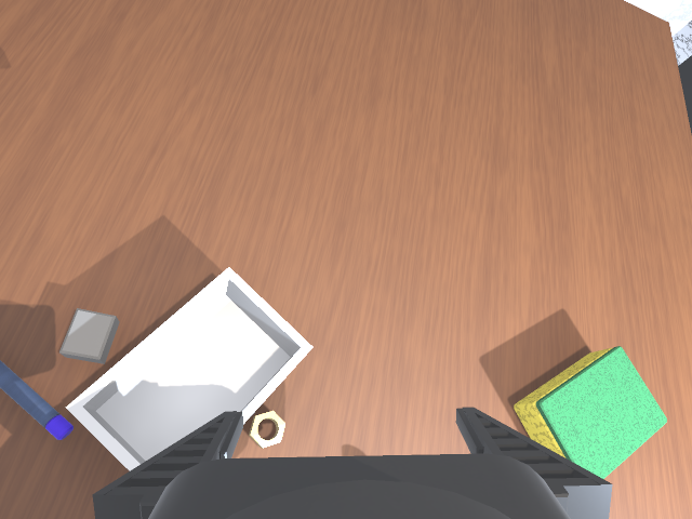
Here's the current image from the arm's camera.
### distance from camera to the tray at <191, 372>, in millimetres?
280 millimetres from the camera.

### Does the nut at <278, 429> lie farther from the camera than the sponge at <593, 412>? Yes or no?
no

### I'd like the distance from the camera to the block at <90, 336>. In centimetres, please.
Somewhere near 25.7 centimetres.

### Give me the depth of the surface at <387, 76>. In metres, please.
Somewhere near 0.433 metres.

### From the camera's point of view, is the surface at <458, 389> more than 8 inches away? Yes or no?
yes

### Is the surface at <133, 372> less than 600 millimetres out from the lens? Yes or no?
yes

